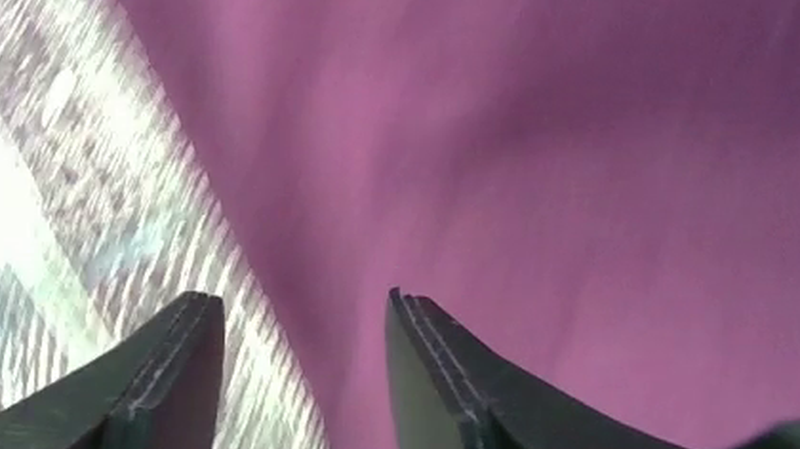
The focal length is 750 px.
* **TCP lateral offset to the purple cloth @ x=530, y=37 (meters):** 0.05 right
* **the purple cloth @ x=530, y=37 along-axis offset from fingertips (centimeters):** 6
